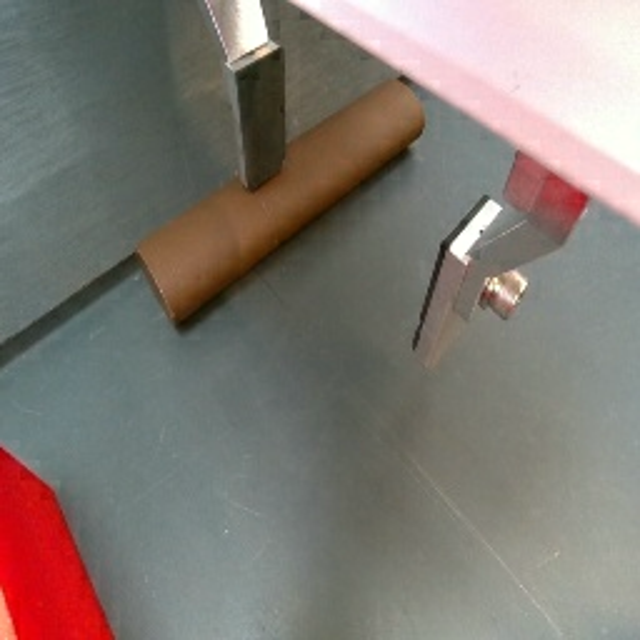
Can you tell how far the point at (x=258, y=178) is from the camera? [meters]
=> About 0.171 m.
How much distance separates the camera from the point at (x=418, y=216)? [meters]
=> The depth is 0.196 m.
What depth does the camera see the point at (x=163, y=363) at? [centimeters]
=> About 15.7 cm.
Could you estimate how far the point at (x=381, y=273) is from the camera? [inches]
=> Maybe 7.0 in.
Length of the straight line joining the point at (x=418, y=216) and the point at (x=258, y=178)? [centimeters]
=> 8.1 cm or so.
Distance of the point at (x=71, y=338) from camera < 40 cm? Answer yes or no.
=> yes
